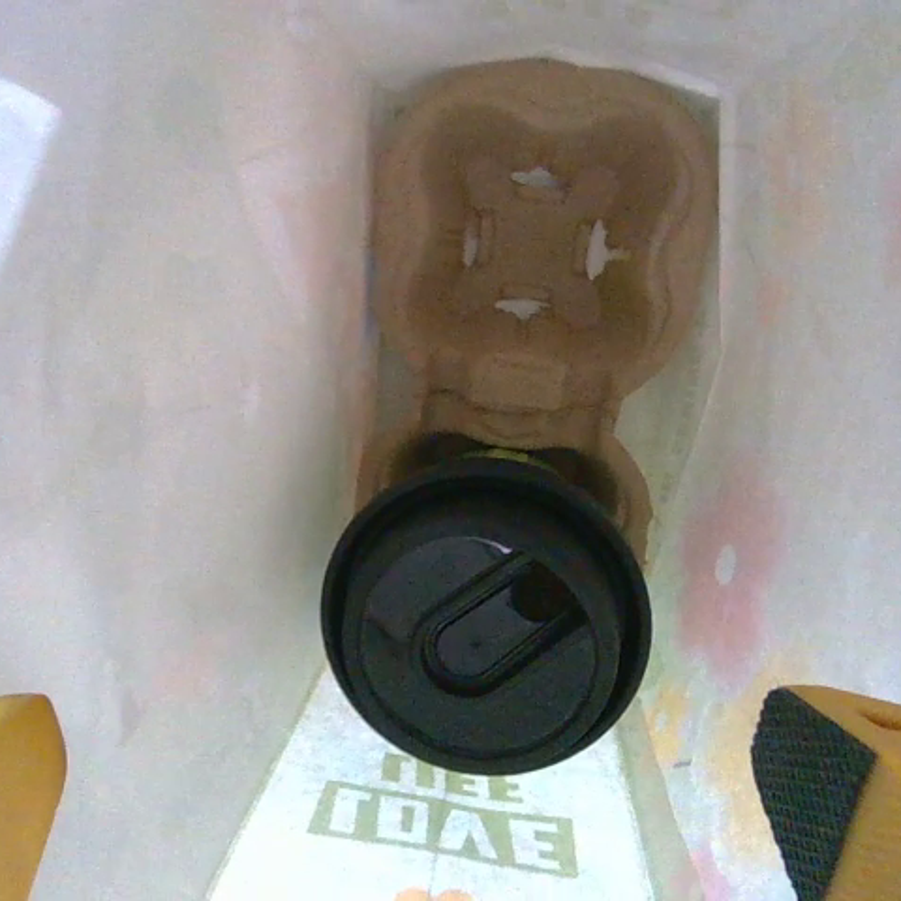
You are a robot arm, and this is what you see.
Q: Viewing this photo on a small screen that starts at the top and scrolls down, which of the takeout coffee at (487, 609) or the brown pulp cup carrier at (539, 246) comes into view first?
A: the brown pulp cup carrier
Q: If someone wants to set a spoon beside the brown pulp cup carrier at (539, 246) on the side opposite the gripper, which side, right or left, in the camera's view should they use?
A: right
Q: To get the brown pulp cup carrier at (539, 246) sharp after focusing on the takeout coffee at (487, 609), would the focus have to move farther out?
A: yes
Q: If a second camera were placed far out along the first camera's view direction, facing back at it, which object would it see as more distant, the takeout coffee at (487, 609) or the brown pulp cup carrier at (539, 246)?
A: the takeout coffee
